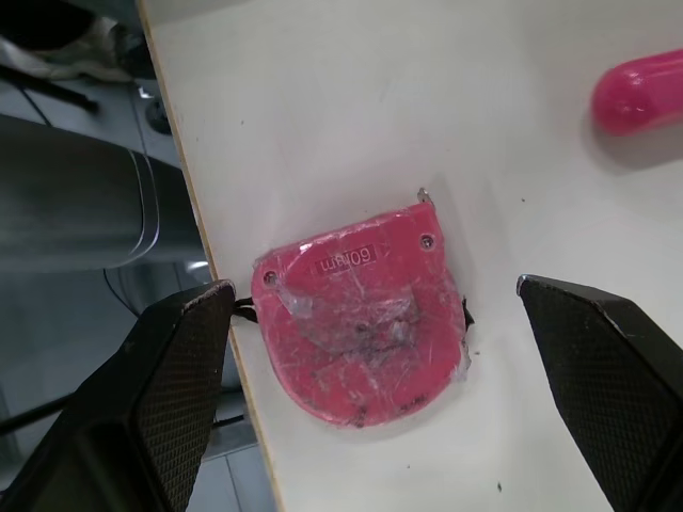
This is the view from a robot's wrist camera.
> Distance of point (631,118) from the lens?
It's roughly 4.7 in from the lens.
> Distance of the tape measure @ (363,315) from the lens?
It's roughly 4.5 in from the lens.
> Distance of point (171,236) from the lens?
It's roughly 13.1 in from the lens.
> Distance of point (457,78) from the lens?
It's roughly 5.2 in from the lens.
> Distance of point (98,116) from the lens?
It's roughly 32.6 in from the lens.
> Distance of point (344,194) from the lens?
It's roughly 5.2 in from the lens.
